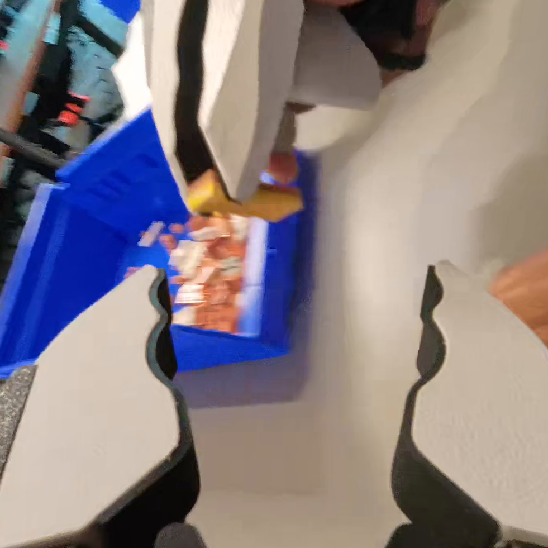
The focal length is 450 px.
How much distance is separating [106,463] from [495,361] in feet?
0.237

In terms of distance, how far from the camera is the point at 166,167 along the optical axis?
0.446m

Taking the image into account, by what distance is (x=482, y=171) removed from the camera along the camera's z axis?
0.266m

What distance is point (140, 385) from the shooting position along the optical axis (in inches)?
3.32

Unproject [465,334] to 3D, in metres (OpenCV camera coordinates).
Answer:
(0.041, 0.013, 0.093)

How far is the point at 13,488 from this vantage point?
0.219 feet

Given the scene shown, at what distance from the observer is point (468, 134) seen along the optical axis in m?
0.284

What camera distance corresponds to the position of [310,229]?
0.350 meters

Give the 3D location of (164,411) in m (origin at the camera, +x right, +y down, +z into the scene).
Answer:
(-0.019, 0.024, 0.078)

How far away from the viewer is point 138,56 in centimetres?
69.1

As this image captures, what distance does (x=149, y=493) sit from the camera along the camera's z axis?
66 millimetres

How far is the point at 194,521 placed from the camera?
0.314m

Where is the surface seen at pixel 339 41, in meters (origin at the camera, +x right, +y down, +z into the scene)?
(0.021, -0.072, 0.142)
